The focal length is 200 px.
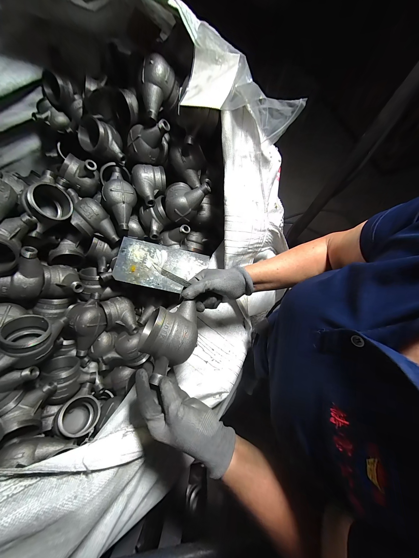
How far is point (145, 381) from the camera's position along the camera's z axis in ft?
0.99

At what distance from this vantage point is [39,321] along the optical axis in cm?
42.8

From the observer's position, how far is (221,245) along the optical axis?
0.55 meters

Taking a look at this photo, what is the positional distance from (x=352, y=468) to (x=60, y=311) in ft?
2.00

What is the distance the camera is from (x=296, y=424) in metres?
0.23

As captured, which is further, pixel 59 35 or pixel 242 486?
pixel 59 35

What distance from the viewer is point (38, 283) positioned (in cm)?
44.7

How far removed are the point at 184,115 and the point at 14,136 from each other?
0.64 meters

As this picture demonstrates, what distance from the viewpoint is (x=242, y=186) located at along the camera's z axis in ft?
1.52

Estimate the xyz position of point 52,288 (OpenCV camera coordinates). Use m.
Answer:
(-0.377, 0.023, 0.481)

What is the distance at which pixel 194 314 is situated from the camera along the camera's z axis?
1.169 ft

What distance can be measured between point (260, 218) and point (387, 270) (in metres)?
0.33

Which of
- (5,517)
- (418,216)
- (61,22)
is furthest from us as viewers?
(61,22)

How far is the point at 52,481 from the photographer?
261 mm

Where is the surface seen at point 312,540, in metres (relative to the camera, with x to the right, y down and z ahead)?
(0.115, 0.293, 0.224)

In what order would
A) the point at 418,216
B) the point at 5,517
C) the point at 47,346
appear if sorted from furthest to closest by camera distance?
the point at 47,346 → the point at 5,517 → the point at 418,216

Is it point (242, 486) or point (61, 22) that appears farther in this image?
point (61, 22)

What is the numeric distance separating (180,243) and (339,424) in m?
0.49

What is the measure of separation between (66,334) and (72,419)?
201 mm

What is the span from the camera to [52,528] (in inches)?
9.75

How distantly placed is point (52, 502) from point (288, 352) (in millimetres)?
353

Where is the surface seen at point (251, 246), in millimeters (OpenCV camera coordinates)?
(104, -81, 503)

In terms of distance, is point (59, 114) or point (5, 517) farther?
point (59, 114)
